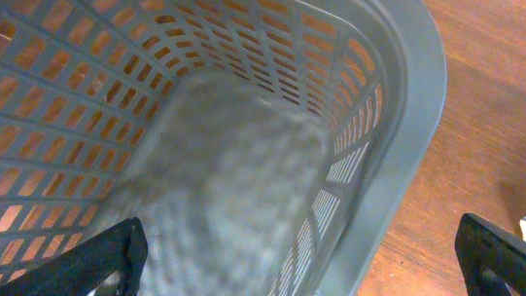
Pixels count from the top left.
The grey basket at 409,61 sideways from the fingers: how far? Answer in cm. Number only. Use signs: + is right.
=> 4.9
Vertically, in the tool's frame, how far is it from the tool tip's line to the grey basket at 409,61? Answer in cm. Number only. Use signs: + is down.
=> -3.3
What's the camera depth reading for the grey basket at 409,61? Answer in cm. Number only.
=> 14.4
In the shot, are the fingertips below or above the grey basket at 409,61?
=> below
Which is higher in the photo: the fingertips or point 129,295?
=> the fingertips
